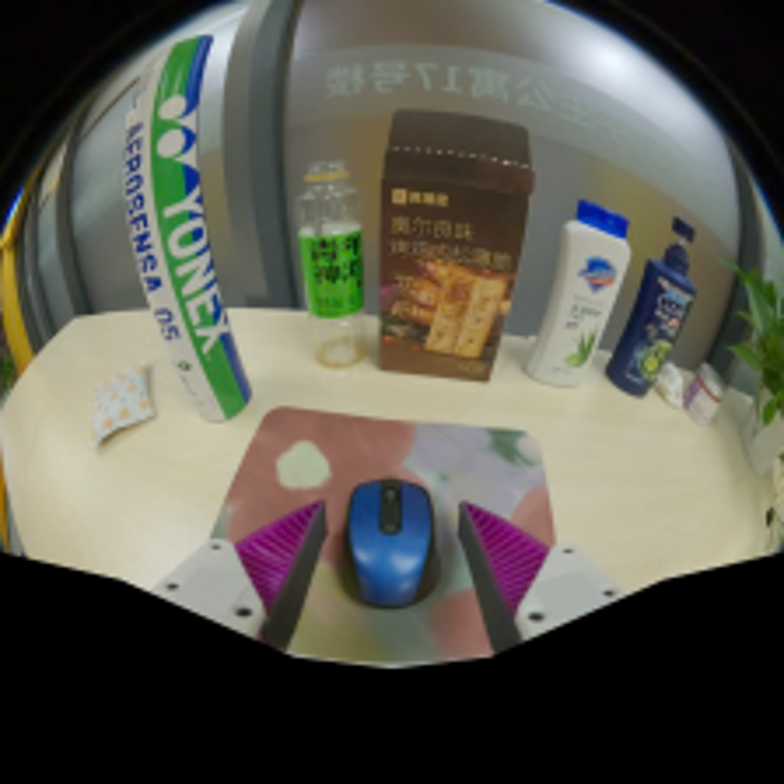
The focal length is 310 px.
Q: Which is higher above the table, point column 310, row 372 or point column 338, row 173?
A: point column 338, row 173
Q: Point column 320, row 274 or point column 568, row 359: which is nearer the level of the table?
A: point column 568, row 359
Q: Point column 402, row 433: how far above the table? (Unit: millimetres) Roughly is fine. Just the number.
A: 0
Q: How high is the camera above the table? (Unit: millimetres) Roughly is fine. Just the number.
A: 207
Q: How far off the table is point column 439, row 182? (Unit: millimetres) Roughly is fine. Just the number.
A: 194
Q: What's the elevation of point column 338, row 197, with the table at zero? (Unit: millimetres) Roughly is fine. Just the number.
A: 178
